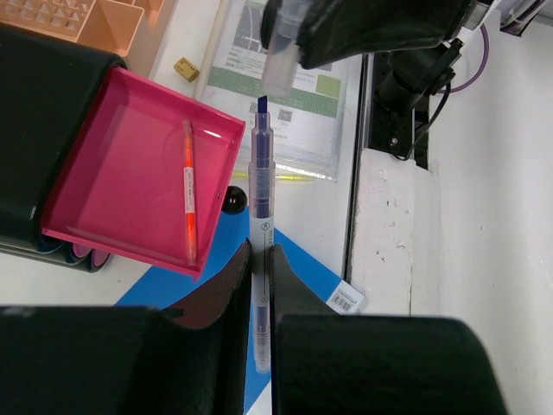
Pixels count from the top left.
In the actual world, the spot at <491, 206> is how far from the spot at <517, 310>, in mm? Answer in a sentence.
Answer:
The spot at <491, 206> and the spot at <517, 310> are 167 millimetres apart.
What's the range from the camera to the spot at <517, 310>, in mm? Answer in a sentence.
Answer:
The camera is separated from the spot at <517, 310> by 503 millimetres.
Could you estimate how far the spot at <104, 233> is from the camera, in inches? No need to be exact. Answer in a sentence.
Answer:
The z-distance from the camera to the spot at <104, 233> is 12 inches.
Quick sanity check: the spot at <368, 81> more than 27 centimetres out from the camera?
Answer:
Yes
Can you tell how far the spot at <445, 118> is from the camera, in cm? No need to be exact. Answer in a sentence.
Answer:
Looking through the camera, the spot at <445, 118> is about 60 centimetres away.
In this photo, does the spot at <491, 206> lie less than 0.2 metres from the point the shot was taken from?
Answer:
No
